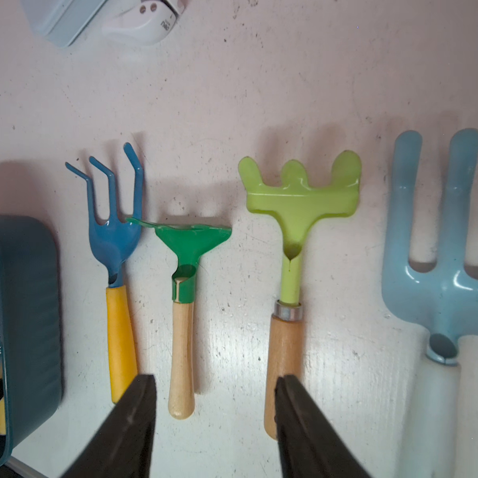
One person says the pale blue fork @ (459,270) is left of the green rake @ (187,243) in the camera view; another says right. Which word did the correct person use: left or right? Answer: Right
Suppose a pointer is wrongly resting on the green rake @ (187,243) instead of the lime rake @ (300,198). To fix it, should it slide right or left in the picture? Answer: Right
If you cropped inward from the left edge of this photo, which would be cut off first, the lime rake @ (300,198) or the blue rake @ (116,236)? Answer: The blue rake
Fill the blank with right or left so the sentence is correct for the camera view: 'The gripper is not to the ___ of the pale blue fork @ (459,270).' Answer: Right
